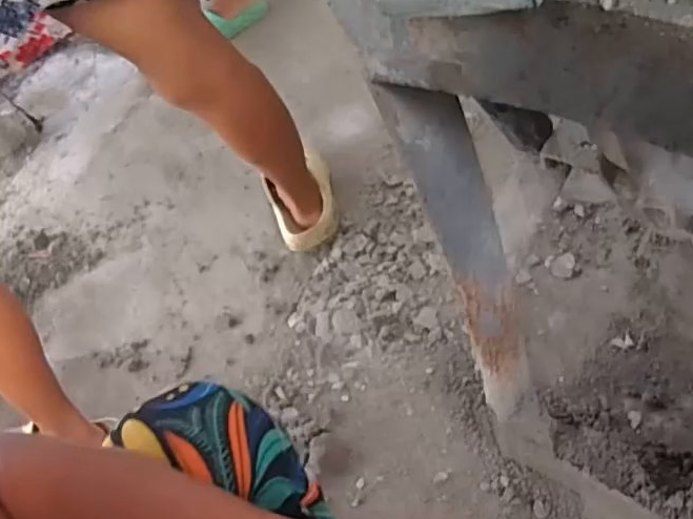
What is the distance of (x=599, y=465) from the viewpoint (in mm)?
605

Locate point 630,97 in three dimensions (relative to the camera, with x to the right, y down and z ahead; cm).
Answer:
(10.5, -6.4, 21.9)

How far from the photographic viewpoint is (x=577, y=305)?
0.807 metres

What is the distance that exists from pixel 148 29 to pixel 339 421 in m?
0.515

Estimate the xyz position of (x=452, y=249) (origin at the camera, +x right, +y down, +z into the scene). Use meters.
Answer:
(0.069, -0.008, 0.421)

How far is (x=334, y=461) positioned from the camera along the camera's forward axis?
755 millimetres

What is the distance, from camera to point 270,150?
2.603 ft

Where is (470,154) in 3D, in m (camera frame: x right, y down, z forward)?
(0.079, -0.068, 0.404)

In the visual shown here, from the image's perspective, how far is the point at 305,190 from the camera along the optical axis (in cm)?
93.9

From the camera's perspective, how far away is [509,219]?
57.2 centimetres

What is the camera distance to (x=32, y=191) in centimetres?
145.2

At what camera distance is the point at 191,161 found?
124.0 centimetres

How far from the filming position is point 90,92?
1668mm
